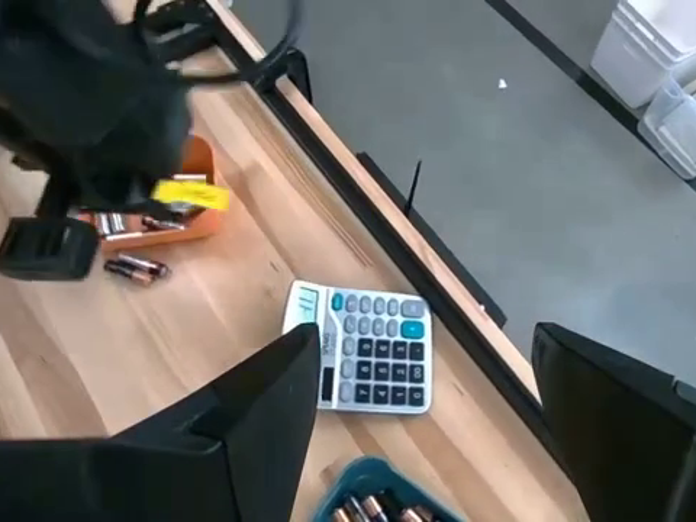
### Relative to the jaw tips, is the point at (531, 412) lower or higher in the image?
lower

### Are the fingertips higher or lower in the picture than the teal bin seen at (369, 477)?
higher

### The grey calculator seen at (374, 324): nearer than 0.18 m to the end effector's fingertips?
no

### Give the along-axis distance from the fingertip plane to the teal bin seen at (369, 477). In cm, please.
22.8 cm

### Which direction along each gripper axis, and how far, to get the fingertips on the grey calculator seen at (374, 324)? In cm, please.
left: 2.5 cm, down: 16.5 cm, forward: 32.1 cm

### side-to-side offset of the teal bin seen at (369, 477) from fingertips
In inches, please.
left: 1.1 in

